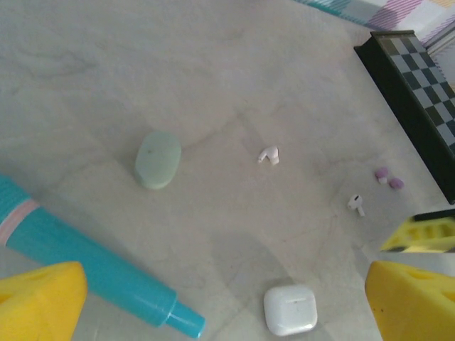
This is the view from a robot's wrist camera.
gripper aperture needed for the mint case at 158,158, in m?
0.041
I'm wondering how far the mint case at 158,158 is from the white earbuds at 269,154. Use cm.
15.0
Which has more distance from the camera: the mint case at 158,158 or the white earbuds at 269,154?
white earbuds
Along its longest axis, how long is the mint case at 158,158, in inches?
2.4
